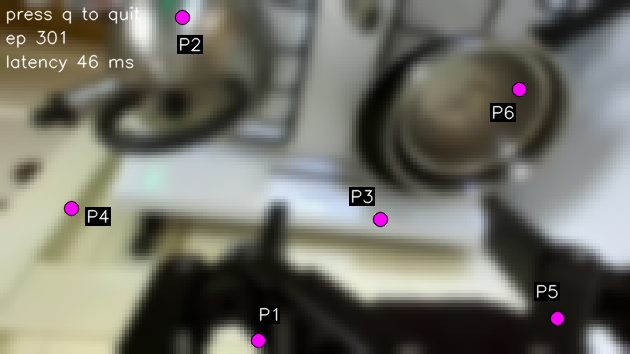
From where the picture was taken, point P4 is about 59.7 cm away.
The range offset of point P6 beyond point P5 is 37.4 cm.
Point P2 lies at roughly 37.2 cm from the camera.
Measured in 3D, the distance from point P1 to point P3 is 49.6 cm.
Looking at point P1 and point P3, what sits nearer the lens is point P1.
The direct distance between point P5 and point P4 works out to 68.2 cm.
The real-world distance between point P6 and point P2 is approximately 39.7 cm.
